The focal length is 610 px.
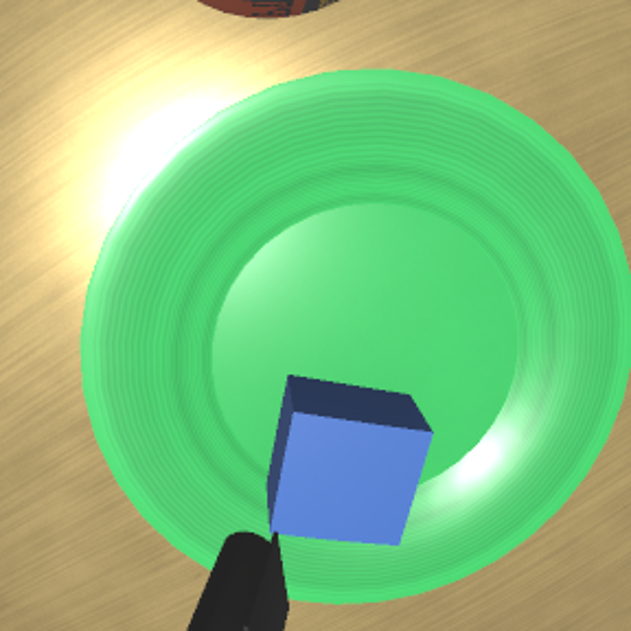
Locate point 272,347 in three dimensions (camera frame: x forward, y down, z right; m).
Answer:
(0.177, 0.009, -0.013)

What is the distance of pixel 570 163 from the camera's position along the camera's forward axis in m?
0.16

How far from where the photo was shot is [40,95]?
15.5cm

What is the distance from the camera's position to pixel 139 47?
15.4cm

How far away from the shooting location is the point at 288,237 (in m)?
0.17

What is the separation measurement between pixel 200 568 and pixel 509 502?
111 mm

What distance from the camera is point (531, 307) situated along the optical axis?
17.9 cm

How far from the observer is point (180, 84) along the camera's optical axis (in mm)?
158

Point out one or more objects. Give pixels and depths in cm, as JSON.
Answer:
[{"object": "plate", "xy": [362, 290], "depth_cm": 17.5}, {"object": "block", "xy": [345, 463], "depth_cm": 15.7}]

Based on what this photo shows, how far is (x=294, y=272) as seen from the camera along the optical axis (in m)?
0.17

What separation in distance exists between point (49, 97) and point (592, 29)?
16.5 centimetres

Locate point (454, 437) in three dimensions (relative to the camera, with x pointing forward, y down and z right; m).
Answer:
(0.191, 0.040, 0.045)

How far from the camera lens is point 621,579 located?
22.5 centimetres
